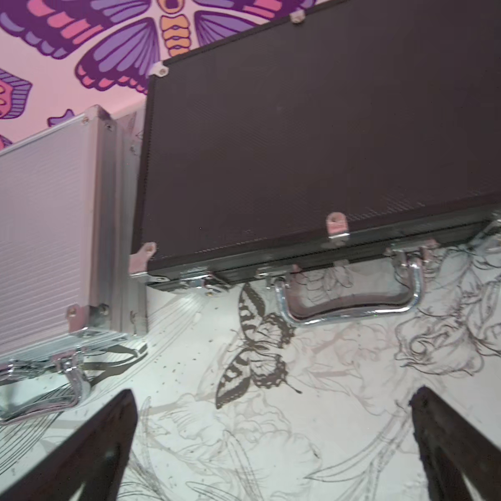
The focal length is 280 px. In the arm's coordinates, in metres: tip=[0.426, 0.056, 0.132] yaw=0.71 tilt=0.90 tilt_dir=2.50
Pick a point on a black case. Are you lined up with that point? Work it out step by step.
Black case: at (401, 113)
Where the gripper would land if lowered vertically: (318, 391)
Gap right in the image ≈ 0.072 m
Gap up in the image ≈ 0.159 m
Image right, in the arm's axes = (cos(yaw), sin(yaw)) = (cos(0.71), sin(0.71)) = (0.758, 0.652)
Image up, in the arm's axes = (-sin(yaw), cos(yaw)) = (-0.652, 0.758)
Move = gap right × image right + gap up × image up = 0.072 × (0.758, 0.652) + 0.159 × (-0.652, 0.758) = (-0.049, 0.167) m
Target = tip + move = (0.426, 0.056) + (-0.049, 0.167) = (0.377, 0.223) m
Length of the move = √((-0.049)² + 0.167²) = 0.174 m
Lined up (within 0.02 m)? 0.174 ≥ 0.02, so no
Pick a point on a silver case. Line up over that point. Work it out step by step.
Silver case: at (22, 253)
Where the gripper would land if lowered vertically: (318, 391)
Gap right in the image ≈ -0.233 m
Gap up in the image ≈ 0.095 m
Image right, in the arm's axes = (cos(yaw), sin(yaw)) = (cos(0.71), sin(0.71)) = (0.758, 0.652)
Image up, in the arm's axes = (-sin(yaw), cos(yaw)) = (-0.652, 0.758)
Move = gap right × image right + gap up × image up = -0.233 × (0.758, 0.652) + 0.095 × (-0.652, 0.758) = (-0.239, -0.080) m
Target = tip + move = (0.426, 0.056) + (-0.239, -0.080) = (0.187, -0.024) m
Length of the move = √((-0.239)² + (-0.080)²) = 0.252 m
Lined up before moving (within 0.02 m)? 0.252 ≥ 0.02, so no
